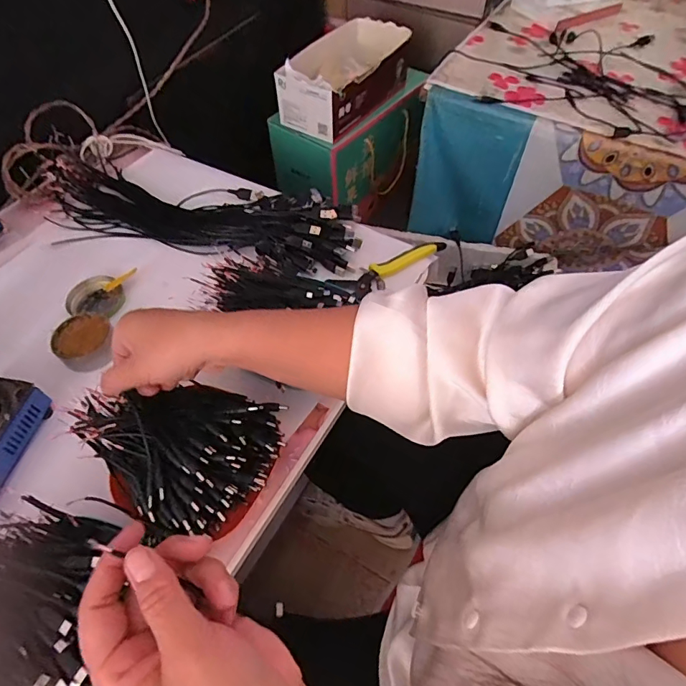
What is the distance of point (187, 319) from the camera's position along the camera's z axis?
1.170 feet

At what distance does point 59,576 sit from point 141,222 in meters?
0.459

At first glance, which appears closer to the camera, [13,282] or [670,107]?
[13,282]

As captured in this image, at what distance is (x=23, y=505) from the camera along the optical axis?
395 mm

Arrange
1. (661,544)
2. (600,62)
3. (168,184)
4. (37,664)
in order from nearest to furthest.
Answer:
(661,544)
(37,664)
(168,184)
(600,62)

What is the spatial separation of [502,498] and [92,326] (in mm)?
455

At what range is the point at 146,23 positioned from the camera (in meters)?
0.752

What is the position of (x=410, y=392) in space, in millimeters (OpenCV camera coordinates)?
(52, 38, 356)

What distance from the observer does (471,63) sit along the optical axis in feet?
2.729

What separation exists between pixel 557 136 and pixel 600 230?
0.186 m

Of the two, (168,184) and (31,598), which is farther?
(168,184)

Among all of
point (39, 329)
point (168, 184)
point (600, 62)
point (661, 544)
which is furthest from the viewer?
point (600, 62)

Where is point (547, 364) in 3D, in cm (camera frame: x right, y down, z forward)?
(13.2, 1.4, 29.8)

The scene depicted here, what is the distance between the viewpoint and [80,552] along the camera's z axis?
0.356m

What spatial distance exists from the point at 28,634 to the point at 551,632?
33.6cm

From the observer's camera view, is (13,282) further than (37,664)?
Yes

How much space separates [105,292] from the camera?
578 millimetres

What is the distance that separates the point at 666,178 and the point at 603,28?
15.74 inches

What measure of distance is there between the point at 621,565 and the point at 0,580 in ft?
1.315

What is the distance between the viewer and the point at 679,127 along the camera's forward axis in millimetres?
705

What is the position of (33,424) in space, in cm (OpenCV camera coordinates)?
(-30.7, 8.1, 46.0)

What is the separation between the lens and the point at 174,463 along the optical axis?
374 millimetres

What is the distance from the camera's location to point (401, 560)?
0.866 m
